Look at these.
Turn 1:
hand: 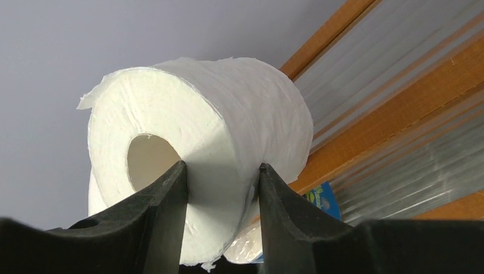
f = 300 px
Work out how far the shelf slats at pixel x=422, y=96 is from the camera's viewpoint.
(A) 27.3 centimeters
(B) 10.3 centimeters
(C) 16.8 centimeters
C
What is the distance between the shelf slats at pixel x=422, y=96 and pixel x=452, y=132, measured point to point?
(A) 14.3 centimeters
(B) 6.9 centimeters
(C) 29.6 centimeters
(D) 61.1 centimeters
C
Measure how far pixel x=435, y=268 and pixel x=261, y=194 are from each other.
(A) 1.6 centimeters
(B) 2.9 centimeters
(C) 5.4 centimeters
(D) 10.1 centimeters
D
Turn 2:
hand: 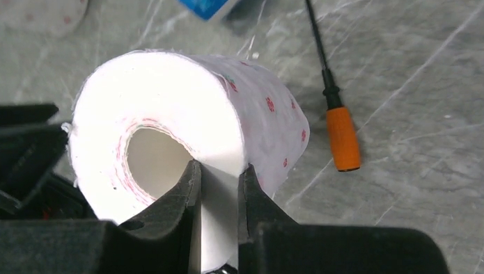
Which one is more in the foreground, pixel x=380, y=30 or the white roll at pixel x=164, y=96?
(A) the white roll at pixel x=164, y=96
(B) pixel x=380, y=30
A
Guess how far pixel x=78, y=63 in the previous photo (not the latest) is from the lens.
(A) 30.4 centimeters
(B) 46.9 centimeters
A
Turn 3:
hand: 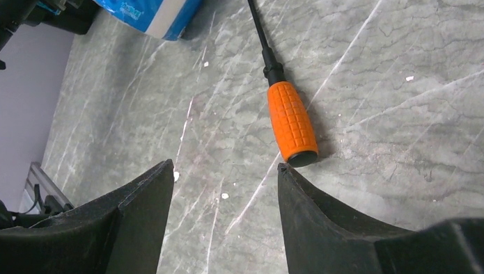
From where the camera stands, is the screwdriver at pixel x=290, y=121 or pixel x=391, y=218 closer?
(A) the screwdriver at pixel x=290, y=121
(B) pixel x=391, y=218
B
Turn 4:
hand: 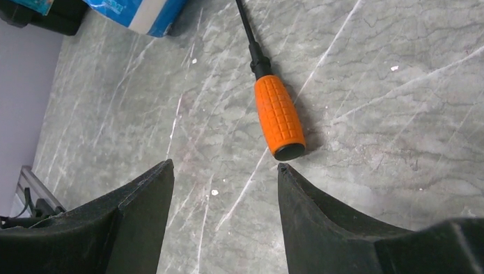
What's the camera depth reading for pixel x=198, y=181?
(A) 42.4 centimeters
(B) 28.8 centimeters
B
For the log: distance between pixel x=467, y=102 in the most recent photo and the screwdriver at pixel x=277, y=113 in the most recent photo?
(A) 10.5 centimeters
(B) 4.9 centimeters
A
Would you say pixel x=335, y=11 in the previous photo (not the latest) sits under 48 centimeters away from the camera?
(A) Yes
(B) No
A
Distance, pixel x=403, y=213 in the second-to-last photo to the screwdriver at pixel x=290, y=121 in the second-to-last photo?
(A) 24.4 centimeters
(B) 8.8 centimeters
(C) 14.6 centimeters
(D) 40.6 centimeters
B
